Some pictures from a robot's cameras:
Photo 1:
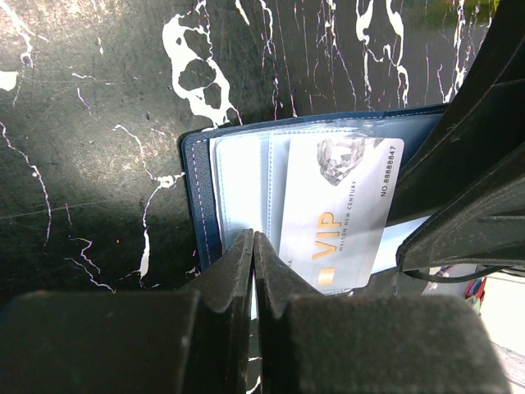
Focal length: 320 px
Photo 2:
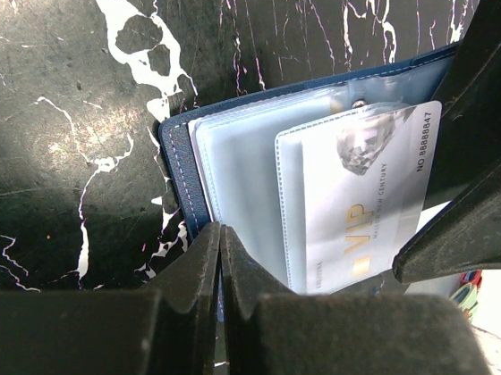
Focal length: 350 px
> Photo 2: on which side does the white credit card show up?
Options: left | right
right
